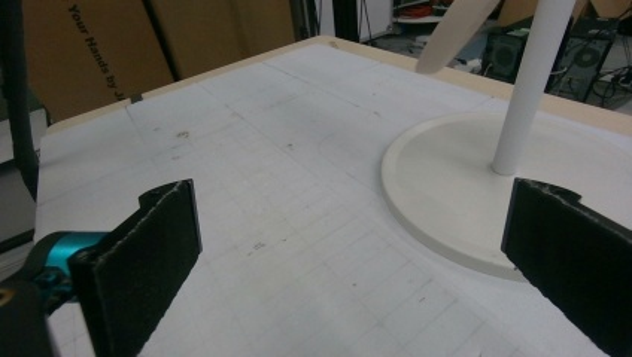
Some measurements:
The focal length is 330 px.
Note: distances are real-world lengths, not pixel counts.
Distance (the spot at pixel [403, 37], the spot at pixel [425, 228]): 300.0 cm
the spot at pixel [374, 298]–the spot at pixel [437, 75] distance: 37.6 cm
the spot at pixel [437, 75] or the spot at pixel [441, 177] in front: the spot at pixel [441, 177]
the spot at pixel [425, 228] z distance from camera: 23.7 cm
